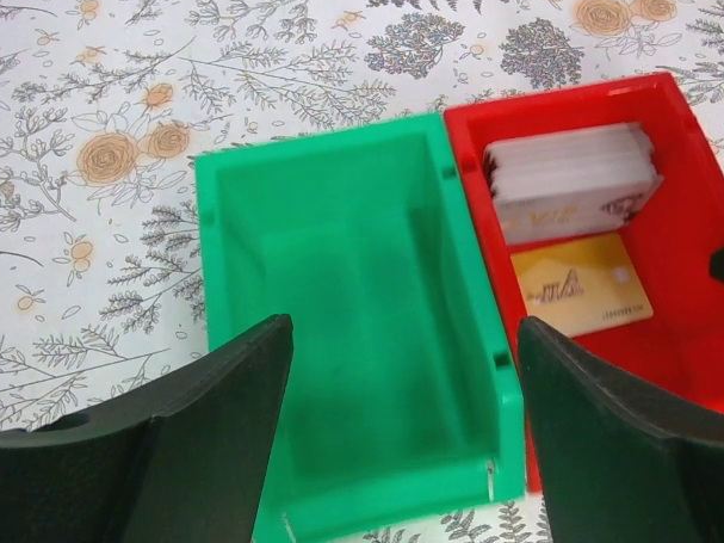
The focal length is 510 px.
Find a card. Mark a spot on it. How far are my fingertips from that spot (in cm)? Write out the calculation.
Where the fingertips would meet: at (405, 326), depth: about 14.9 cm
Card: at (580, 285), depth: about 29.5 cm
Forward = object depth - fingertip depth = 29.5 - 14.9 = 14.6 cm
Right of the fingertips: about 9.9 cm
Down from the fingertips: about -0.5 cm
Distance = sqrt(forward^2 + right^2 + down^2) = sqrt(14.6^2 + 9.9^2 + (-0.5)^2) = 17.6 cm
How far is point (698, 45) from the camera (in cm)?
36.3
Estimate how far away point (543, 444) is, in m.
0.123
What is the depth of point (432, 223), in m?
0.289
